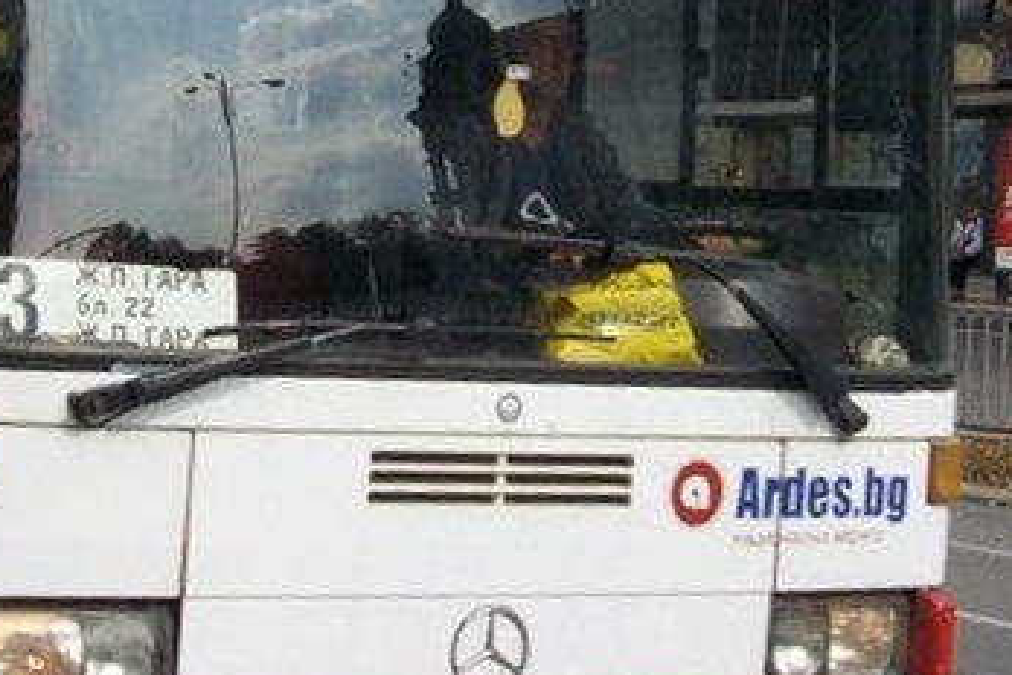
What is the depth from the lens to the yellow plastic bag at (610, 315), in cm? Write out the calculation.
Edges: (537, 325), (695, 325)
Actual size across the line of sight ≈ 34.4 cm
Size in pixels = 695 - 537 = 158 px
Focal length ≈ 3160 px
Depth = focal length * actual size / size in pixels = 3160 * 34.4 / 158 = 688.0 cm
